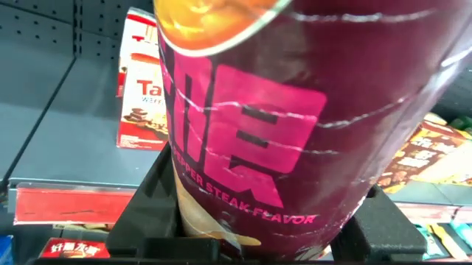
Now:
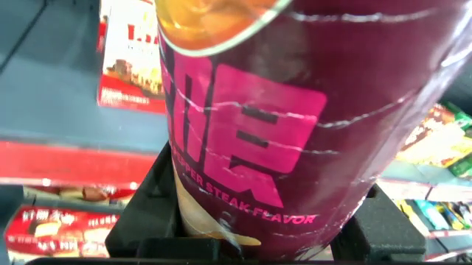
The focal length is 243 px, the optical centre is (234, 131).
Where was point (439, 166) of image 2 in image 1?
[463, 185]
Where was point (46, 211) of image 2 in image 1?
[72, 244]
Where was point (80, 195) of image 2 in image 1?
[102, 226]
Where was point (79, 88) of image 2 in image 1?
[101, 133]
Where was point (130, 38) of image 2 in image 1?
[144, 91]
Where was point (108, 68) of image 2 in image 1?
[125, 116]
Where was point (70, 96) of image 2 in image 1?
[93, 142]
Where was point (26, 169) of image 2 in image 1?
[56, 211]
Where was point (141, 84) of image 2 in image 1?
[154, 127]
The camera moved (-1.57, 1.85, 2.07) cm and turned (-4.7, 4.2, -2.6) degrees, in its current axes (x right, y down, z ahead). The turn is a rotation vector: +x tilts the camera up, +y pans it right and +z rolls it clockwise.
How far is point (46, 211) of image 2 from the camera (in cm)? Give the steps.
In image 1: (72, 244)
Lens distortion: small
With the camera's turn undone = (72, 244) rotated by (4.7, -4.2, 2.6) degrees = (46, 218)
Shift in y = 218 − 211 = 7 px, too small to triangulate
Depth by eye ≈ 42.2 cm
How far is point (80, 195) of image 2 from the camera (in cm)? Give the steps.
In image 1: (102, 226)
Lens distortion: small
With the camera's turn undone = (102, 226) rotated by (4.7, -4.2, 2.6) degrees = (78, 201)
Shift in y = 201 − 195 = 6 px, too small to triangulate
Depth by eye ≈ 51.7 cm
